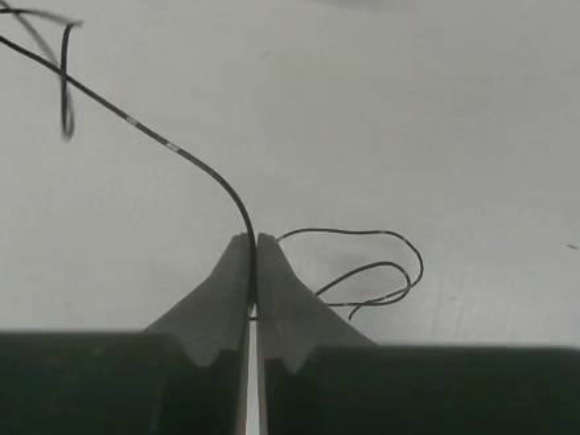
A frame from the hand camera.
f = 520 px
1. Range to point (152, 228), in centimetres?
33.2
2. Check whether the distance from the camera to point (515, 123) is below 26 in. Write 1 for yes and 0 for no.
1
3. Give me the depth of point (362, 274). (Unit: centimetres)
30.9
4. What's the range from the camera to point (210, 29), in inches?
13.6
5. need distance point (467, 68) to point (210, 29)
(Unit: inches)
6.6
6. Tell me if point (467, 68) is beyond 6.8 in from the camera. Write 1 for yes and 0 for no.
1
